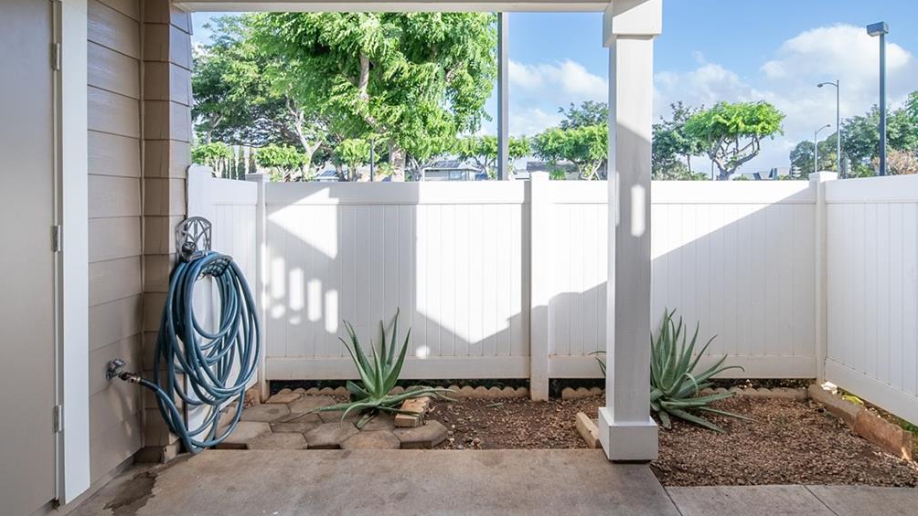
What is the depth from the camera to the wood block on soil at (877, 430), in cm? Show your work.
Edges: (850, 422), (913, 460)
Physical size across the view ~ 39.0 cm
Size in the image = sqrt((913 - 850)**2 + (460 - 422)**2) = 74 px
Focal length ~ 540 px
Distance from the camera = focal length * physical size / size in the image = 540 * 39.0 / 74 = 284.6 cm
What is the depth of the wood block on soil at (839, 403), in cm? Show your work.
Edges: (807, 390), (859, 419)
Physical size across the view ~ 36.6 cm
Size in the image = sqrt((859 - 807)**2 + (419 - 390)**2) = 60 px
Distance from the camera = focal length * physical size / size in the image = 540 * 36.6 / 60 = 329.4 cm
